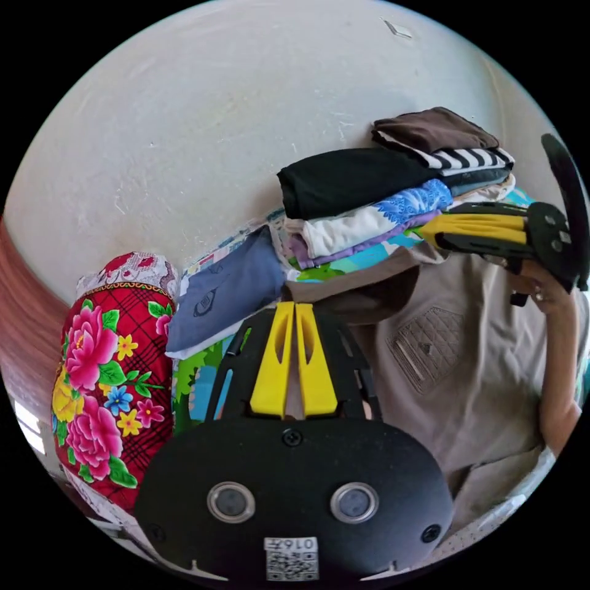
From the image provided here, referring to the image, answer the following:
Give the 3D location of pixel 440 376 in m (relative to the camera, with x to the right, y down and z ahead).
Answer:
(0.255, 0.134, 0.226)

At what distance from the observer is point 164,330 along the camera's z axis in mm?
496

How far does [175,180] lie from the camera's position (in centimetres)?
47.7

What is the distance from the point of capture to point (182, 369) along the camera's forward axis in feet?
1.514

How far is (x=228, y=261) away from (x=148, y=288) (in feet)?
1.141

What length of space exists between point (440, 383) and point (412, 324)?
0.418 ft

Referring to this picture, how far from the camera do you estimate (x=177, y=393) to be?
0.416 m

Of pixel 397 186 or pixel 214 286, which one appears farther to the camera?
pixel 214 286

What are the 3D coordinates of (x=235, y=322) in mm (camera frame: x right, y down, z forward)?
(-171, 58, 452)

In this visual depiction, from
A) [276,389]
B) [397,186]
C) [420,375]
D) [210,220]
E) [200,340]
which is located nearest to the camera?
[276,389]

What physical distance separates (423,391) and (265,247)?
54.5 centimetres

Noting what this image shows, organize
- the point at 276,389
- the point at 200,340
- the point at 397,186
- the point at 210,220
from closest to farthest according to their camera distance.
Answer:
the point at 276,389, the point at 397,186, the point at 200,340, the point at 210,220

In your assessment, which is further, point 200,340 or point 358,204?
point 200,340

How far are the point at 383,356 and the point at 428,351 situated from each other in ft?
0.288

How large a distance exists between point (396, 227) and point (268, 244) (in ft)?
1.262

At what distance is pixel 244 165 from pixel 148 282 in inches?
23.44

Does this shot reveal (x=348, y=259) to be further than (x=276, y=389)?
Yes

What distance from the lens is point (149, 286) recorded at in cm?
52.9

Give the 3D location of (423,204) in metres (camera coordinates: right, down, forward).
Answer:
(0.312, -0.240, 0.320)

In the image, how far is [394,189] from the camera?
331mm

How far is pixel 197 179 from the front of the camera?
51.1 centimetres

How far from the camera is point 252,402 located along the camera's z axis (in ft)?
0.199

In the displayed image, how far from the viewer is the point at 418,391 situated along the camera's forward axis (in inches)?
9.10
